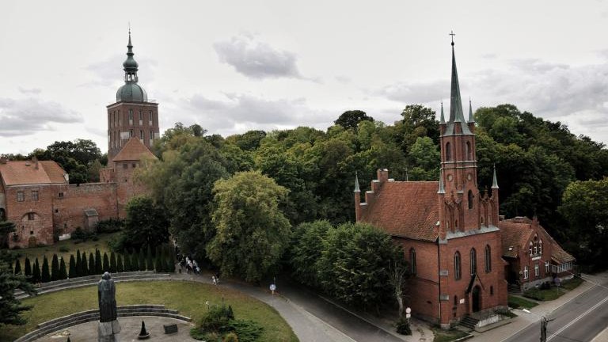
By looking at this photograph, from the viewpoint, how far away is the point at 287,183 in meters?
47.2

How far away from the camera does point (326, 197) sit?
5062cm

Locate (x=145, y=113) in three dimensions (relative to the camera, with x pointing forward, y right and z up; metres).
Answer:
(78.38, -26.44, 9.56)

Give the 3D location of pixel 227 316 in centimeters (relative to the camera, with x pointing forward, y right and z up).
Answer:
(3134, -509, -968)

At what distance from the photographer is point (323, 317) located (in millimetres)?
34250

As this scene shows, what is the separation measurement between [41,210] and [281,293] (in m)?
29.6

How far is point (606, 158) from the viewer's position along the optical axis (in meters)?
68.5

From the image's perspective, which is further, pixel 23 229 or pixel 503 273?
pixel 23 229

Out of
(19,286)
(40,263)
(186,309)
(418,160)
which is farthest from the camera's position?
(418,160)

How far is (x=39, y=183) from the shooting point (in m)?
50.8

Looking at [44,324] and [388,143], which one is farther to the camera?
[388,143]

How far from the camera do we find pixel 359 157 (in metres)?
50.6

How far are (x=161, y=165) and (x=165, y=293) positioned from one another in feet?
46.9

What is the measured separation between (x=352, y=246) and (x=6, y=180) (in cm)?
3778

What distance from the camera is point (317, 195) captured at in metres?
50.0

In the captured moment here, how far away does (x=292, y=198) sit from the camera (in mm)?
46750

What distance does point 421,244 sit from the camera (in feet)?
111

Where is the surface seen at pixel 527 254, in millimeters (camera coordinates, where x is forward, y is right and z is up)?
(40781, 19387, -7240)

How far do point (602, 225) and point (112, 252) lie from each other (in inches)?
1843

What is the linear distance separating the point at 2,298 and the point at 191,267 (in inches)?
703

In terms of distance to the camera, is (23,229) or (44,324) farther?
(23,229)

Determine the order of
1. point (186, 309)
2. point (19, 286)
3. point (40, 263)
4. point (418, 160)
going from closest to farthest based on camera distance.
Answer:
point (19, 286), point (186, 309), point (40, 263), point (418, 160)

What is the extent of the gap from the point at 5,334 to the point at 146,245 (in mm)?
18617
